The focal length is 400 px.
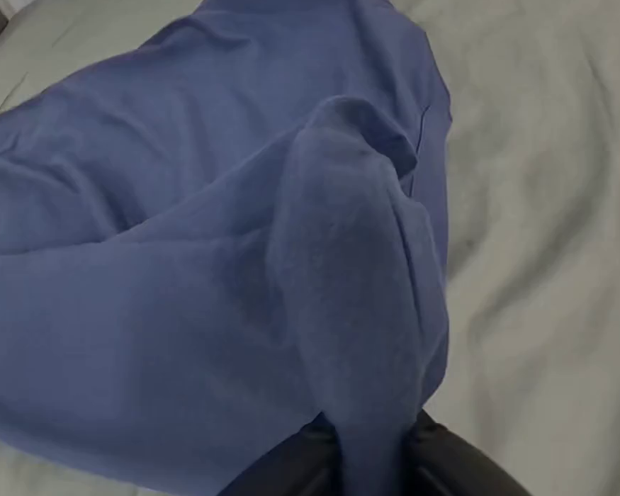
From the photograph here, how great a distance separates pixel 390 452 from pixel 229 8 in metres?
0.37

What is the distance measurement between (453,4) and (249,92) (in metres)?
0.19

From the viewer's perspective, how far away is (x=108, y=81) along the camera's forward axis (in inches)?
13.31

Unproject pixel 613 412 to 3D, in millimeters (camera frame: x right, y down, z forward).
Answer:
(128, 73, 130)

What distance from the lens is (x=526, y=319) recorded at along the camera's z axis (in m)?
0.16

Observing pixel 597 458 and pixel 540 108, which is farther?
pixel 540 108

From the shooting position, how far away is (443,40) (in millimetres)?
268

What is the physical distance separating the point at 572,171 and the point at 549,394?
0.12m

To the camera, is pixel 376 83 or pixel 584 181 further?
pixel 376 83

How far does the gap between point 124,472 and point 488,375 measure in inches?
7.31

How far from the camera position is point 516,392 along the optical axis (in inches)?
5.88

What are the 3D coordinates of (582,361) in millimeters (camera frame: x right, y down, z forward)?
(119, 51, 146)

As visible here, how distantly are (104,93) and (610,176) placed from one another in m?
0.41

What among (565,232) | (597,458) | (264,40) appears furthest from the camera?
(264,40)

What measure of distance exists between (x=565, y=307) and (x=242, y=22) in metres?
0.32

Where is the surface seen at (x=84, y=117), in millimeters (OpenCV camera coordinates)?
(-210, -116, 325)

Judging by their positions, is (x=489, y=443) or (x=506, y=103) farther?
(x=506, y=103)

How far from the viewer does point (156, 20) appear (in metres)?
0.42

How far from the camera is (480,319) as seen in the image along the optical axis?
170 mm

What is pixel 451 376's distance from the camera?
0.16 metres

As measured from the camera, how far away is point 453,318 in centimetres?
17.4

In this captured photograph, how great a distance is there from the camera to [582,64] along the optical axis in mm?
226

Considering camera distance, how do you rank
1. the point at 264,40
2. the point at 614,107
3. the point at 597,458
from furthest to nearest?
1. the point at 264,40
2. the point at 614,107
3. the point at 597,458
